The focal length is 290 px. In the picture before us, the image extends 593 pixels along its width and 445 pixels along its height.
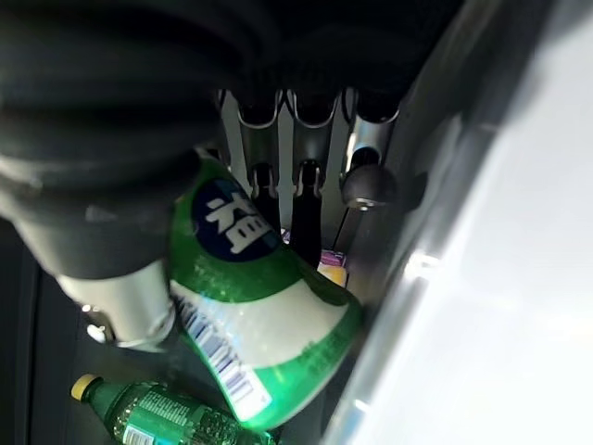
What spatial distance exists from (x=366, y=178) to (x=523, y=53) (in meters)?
0.047

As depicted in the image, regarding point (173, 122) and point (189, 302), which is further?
point (189, 302)

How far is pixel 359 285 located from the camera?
0.151 metres

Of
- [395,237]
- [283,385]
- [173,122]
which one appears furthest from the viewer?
[395,237]

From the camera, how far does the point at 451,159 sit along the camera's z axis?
0.082 meters

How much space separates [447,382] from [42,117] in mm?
93

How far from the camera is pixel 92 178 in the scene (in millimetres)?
52

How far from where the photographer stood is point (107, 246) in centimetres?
6.3

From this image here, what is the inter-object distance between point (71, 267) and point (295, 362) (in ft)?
0.188

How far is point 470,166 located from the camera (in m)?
0.074

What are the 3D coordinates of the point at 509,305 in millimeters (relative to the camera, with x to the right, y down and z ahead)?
(44, 13, 57)

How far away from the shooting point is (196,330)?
0.085 meters

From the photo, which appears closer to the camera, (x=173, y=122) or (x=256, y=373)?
(x=173, y=122)

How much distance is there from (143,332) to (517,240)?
0.091 meters

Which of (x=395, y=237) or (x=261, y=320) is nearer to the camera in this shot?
(x=261, y=320)

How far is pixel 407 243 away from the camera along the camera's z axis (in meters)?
0.097

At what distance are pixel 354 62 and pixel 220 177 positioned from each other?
5.1cm

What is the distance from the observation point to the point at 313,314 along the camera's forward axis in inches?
3.25

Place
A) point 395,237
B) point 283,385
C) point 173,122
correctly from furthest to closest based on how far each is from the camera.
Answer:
point 395,237, point 283,385, point 173,122

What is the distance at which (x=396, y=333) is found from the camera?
0.292ft

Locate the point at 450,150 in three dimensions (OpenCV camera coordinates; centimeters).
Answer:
(4.8, -2.5, 8.4)

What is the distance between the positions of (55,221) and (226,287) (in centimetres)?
4.2

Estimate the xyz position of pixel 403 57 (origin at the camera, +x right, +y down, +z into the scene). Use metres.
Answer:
(0.028, -0.041, 0.067)
